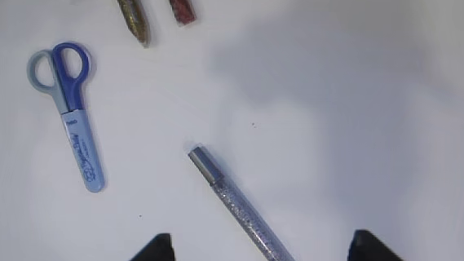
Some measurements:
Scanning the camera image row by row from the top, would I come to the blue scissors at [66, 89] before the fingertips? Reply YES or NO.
YES.
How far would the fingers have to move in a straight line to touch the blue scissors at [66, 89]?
Around 271 millimeters, I'd say.
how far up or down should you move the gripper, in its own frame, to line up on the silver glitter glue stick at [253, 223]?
Shift 106 millimeters down.
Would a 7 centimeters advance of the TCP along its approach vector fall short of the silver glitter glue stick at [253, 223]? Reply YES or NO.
YES
